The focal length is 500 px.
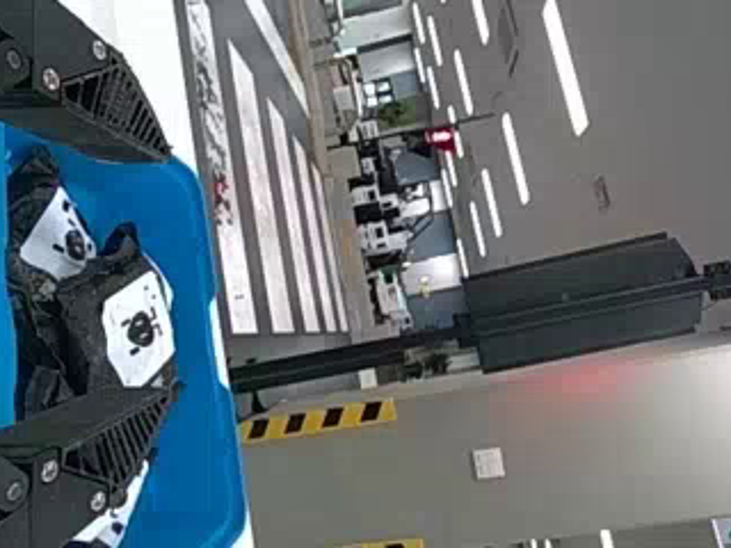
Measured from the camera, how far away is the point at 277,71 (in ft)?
17.080

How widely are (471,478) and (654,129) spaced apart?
8.595 ft

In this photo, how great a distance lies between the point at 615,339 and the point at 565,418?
2.340ft

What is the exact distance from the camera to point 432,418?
7.661 ft

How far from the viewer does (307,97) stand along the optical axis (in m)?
7.020

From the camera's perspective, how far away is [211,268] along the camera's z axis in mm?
461

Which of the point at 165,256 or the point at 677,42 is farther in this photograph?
the point at 677,42

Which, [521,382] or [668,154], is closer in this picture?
[521,382]

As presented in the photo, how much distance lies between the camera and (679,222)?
3293 millimetres

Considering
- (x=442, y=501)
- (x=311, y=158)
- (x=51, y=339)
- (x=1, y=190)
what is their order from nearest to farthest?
(x=1, y=190)
(x=51, y=339)
(x=442, y=501)
(x=311, y=158)

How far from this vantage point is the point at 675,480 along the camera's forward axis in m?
2.176

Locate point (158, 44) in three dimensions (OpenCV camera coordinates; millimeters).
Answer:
(-262, -291, 610)

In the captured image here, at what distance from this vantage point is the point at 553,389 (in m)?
2.279

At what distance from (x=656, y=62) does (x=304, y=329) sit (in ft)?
10.363

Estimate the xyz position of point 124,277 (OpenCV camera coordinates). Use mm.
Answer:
(-158, 2, 316)

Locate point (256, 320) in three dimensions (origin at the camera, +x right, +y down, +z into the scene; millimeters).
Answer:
(-681, 292, 3070)

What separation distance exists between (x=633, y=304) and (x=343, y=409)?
1369 mm

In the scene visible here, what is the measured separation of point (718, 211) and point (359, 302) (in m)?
5.096

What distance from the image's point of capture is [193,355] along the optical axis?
16.97 inches

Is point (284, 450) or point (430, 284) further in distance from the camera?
point (430, 284)

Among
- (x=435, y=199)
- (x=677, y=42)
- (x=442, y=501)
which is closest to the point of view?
(x=442, y=501)

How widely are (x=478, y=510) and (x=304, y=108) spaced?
567.8 cm

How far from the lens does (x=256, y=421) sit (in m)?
2.459
